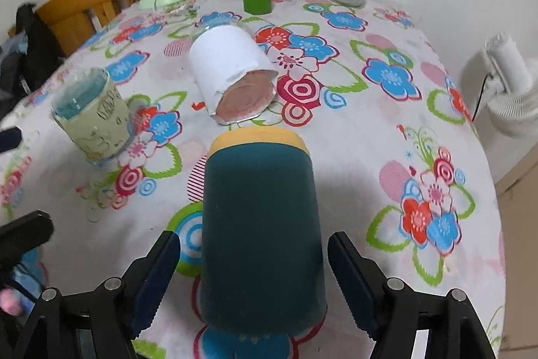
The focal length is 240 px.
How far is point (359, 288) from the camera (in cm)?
7.5
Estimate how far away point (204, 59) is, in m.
0.180
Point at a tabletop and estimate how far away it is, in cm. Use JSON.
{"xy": [371, 148], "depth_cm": 19.1}
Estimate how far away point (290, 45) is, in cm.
28.3
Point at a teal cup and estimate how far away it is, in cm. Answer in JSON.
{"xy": [260, 234], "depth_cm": 10.5}
